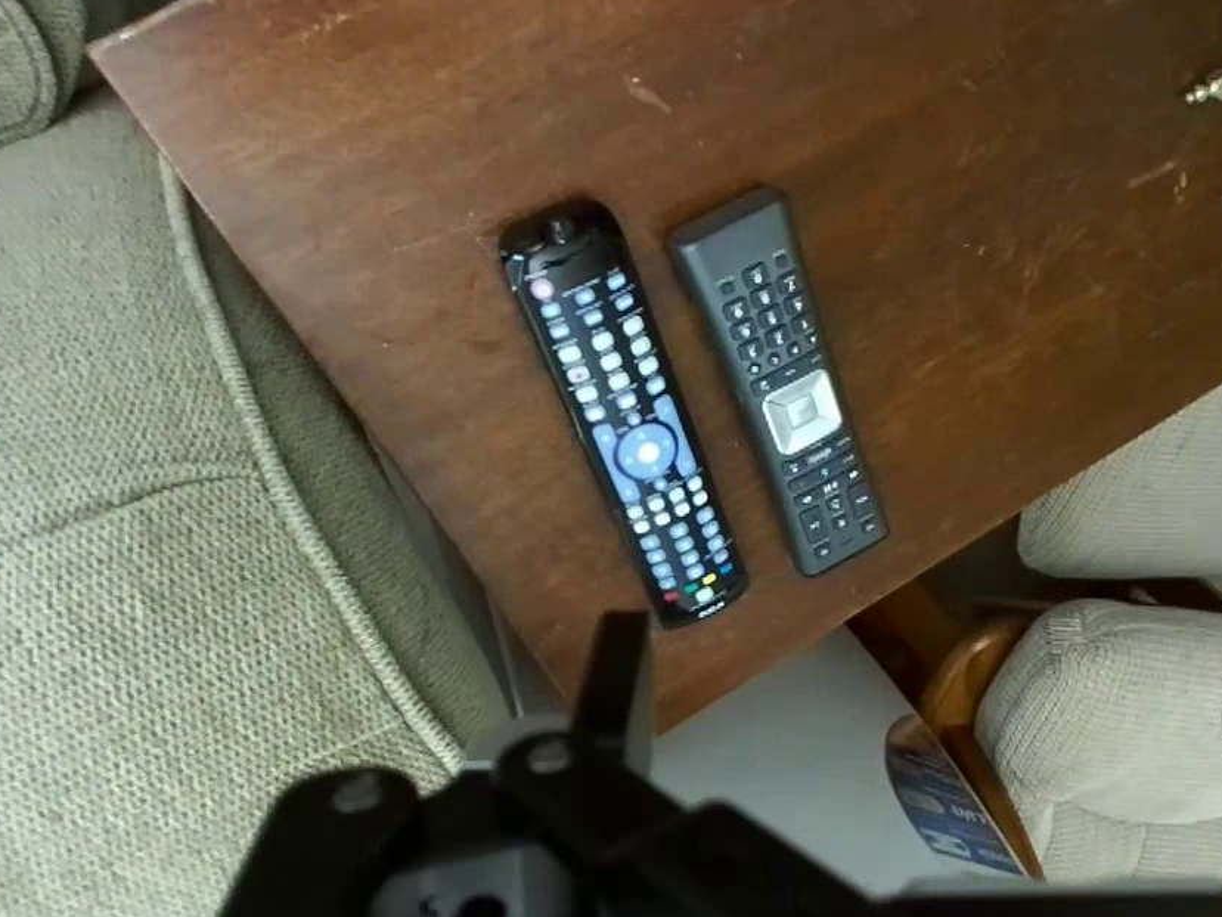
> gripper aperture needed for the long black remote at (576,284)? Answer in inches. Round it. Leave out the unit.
2
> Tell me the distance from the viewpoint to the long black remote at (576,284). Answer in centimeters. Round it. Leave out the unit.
42
